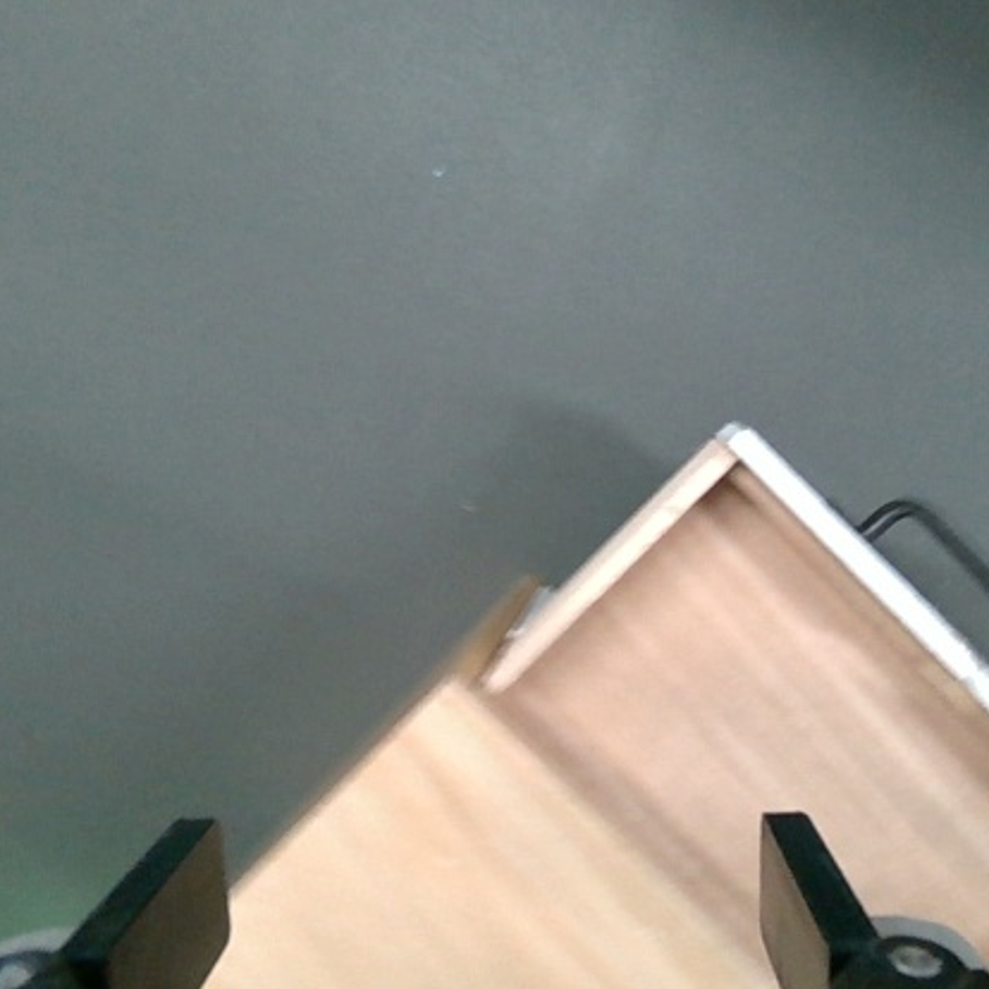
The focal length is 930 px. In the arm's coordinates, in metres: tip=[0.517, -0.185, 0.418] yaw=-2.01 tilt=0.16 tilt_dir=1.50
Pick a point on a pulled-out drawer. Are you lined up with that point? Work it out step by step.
Pulled-out drawer: at (837, 708)
Going straight down, the gripper lands at: (614, 584)
Error right in the picture ≈ 0.106 m
Error up in the picture ≈ -0.072 m
Picture right, in the arm's axes = (cos(yaw), sin(yaw)) = (cos(-2.01), sin(-2.01)) = (-0.425, -0.905)
Picture up, in the arm's axes = (-sin(yaw), cos(yaw)) = (0.905, -0.425)
Move = error right * picture right + error up * picture up = 0.106 * (-0.425, -0.905) + (-0.072) * (0.905, -0.425) = (-0.110, -0.065) m
Target = tip + move = (0.517, -0.185) + (-0.110, -0.065) = (0.407, -0.250) m
Length of the move = sqrt((-0.110)^2 + (-0.065)^2) = 0.128 m
Lined up (within 0.02 m)? 0.128 >= 0.02, so no
